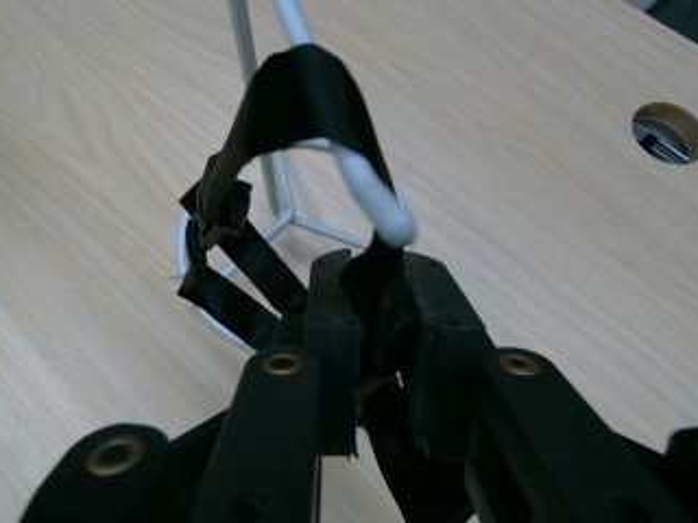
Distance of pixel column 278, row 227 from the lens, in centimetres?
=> About 26.0 centimetres.
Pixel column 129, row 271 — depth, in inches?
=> About 10.4 inches.
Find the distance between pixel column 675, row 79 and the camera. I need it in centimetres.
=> About 33.0 centimetres.
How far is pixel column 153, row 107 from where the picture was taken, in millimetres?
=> About 305 millimetres.
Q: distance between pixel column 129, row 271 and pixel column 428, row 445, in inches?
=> About 9.2 inches.
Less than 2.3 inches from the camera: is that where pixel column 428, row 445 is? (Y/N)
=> N.
